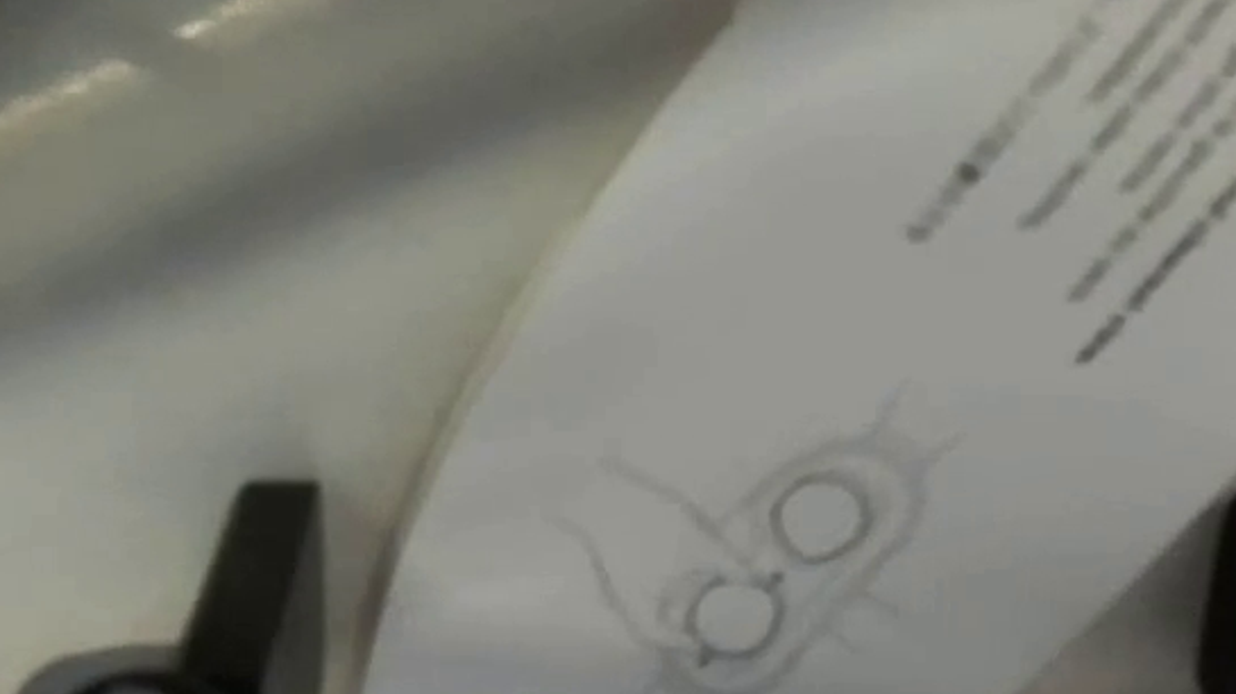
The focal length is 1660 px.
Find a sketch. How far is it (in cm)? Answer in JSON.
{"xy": [758, 584], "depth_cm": 15.3}
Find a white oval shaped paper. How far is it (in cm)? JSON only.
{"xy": [1080, 134], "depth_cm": 13.6}
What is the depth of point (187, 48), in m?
0.14
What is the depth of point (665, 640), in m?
0.16
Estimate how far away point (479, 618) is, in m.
0.15
